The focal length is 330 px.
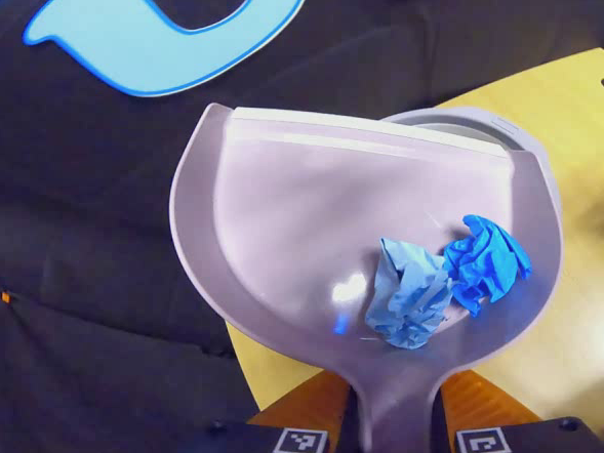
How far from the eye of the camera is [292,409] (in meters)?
0.095

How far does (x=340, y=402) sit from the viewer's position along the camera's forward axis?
9.7cm

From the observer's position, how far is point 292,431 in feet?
0.241

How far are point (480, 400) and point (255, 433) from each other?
74 mm

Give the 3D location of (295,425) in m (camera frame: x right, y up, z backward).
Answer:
(-0.006, -0.068, -0.084)

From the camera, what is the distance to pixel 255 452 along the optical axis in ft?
0.209

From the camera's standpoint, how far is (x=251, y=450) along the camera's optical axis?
65 millimetres

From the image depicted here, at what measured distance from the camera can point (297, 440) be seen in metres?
0.069

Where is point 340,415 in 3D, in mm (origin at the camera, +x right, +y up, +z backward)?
(8, -68, -88)

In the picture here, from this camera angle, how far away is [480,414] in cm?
7.5

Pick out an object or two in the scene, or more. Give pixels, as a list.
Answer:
- garbage bin (476, 122)
- dustpan (309, 206)

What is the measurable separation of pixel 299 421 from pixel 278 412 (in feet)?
0.033

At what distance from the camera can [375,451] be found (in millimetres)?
83
